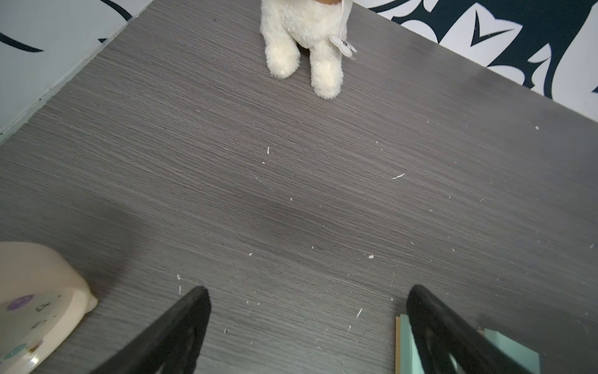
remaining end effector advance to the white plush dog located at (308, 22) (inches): 9
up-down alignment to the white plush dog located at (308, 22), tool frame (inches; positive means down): -5
